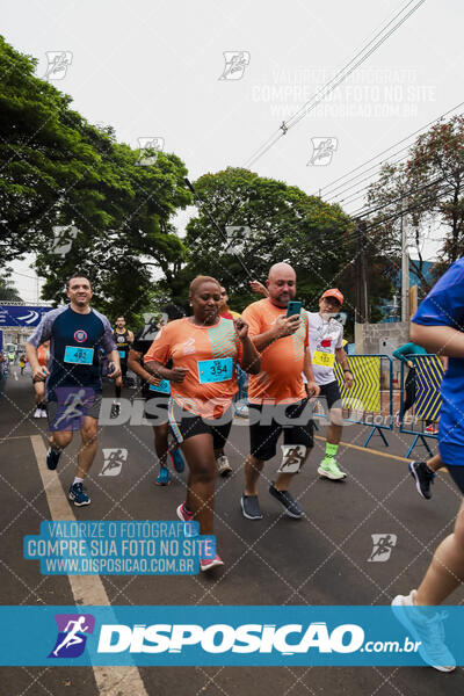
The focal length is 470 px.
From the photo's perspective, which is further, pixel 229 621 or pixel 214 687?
pixel 229 621

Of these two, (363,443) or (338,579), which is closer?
(338,579)

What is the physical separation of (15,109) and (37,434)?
1098 centimetres

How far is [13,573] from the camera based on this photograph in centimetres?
288

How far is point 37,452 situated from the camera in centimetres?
658

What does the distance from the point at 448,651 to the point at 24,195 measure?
16.8 m

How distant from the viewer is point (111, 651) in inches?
84.3

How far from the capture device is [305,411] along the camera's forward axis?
3.86m

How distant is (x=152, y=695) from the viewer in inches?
73.1

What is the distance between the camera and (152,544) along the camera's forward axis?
11.0ft

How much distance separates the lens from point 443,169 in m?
20.9

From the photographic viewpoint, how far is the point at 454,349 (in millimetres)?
1793

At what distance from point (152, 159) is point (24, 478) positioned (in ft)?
69.1

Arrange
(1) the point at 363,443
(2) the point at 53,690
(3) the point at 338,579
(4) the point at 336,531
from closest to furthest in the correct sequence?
(2) the point at 53,690 → (3) the point at 338,579 → (4) the point at 336,531 → (1) the point at 363,443

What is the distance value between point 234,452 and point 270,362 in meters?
3.34

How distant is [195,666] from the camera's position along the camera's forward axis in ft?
6.70

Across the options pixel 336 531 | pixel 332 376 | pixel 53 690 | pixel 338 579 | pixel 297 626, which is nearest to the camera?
pixel 53 690

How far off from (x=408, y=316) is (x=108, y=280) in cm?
1471

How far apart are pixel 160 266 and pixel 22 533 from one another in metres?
24.0

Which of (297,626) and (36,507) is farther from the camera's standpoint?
(36,507)

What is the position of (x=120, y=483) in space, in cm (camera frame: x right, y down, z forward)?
(-119, 144, 505)

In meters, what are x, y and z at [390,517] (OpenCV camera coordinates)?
(1.30, 1.39, 3.87)

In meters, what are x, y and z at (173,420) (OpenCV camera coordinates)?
(-0.40, 0.49, 3.20)
